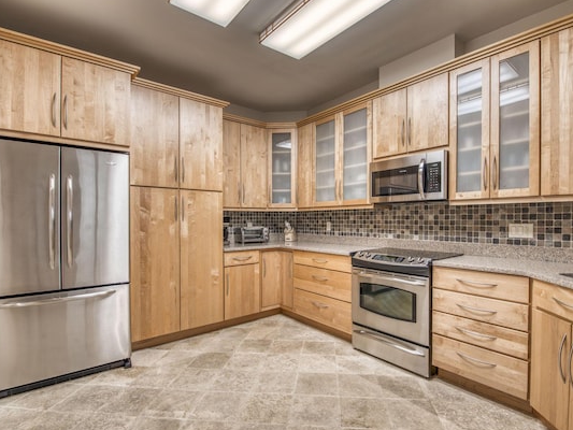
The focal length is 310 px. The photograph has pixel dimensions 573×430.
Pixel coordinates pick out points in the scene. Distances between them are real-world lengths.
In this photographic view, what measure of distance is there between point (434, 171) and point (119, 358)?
296cm

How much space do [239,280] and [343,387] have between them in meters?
1.67

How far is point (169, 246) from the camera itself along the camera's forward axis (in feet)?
9.77

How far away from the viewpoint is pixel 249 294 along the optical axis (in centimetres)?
355

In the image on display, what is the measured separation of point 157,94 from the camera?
297cm

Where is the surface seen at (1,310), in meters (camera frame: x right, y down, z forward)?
(-1.87, 0.63, 2.11)

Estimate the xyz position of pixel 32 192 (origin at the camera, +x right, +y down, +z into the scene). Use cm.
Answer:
(-173, -15, 220)

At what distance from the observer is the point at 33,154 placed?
2.21 meters

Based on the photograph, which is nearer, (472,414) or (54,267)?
(472,414)

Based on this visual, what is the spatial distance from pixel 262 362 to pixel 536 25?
11.1 feet

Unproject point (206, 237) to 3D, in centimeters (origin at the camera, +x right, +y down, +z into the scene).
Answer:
(-81, 23, 322)

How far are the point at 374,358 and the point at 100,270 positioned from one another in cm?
235

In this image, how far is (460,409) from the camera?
74.3 inches

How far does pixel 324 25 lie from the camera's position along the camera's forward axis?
7.46 feet

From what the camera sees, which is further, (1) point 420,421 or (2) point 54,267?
(2) point 54,267

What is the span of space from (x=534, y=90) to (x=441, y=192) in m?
0.89

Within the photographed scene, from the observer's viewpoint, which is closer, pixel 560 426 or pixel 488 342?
pixel 560 426

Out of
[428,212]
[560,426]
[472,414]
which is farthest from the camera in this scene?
[428,212]

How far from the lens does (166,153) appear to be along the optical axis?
2.99 metres

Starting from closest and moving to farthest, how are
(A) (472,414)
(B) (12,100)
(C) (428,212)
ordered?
(A) (472,414) < (B) (12,100) < (C) (428,212)

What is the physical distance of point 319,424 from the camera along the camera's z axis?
5.90 feet

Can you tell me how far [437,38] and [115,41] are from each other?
8.98 feet

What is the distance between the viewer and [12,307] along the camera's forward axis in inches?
84.1
